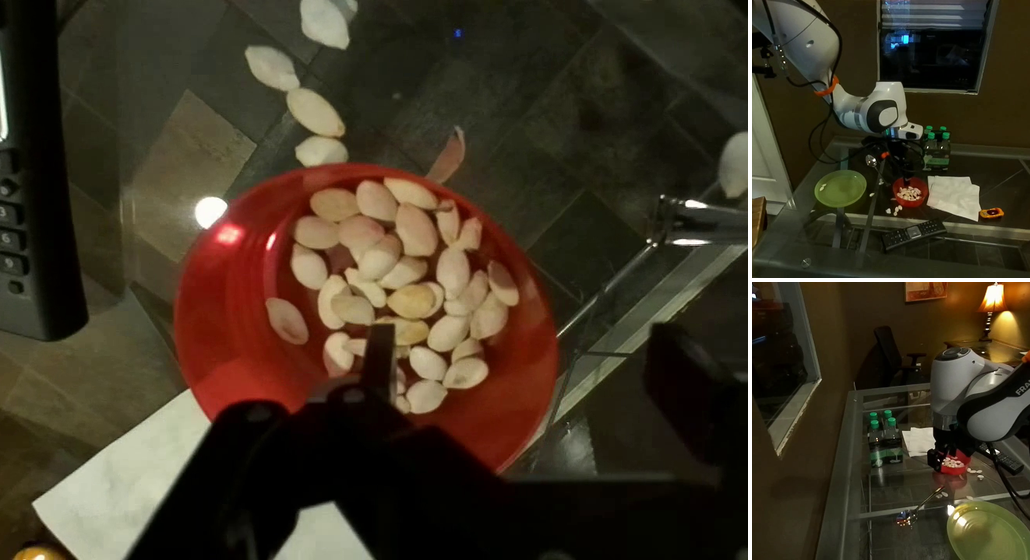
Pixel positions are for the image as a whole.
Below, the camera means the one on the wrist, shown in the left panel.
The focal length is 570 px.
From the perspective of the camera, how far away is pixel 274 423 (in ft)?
0.364

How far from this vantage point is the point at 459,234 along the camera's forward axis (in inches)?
7.84

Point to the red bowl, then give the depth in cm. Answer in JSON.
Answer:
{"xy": [228, 310], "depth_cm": 20.5}

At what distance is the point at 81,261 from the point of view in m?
0.250

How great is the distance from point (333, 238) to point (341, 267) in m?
0.013

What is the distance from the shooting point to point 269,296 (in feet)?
0.736

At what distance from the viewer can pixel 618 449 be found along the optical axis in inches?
9.36

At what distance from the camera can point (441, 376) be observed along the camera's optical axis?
22.5 cm

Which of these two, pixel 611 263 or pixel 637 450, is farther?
pixel 637 450

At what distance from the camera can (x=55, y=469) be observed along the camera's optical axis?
306mm

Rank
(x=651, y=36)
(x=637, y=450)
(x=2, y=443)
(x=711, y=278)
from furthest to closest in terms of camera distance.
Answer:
(x=2, y=443) > (x=637, y=450) > (x=711, y=278) > (x=651, y=36)

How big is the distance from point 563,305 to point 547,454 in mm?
74

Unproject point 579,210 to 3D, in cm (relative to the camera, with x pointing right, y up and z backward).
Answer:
(7.3, 2.5, -19.7)

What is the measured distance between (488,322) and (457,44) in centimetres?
9.7

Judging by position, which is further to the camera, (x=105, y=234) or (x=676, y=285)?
(x=105, y=234)

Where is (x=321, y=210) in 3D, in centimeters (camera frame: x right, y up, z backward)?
(-1.8, 2.5, -20.5)

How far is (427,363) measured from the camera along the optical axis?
223mm

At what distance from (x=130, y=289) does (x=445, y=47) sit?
0.535ft
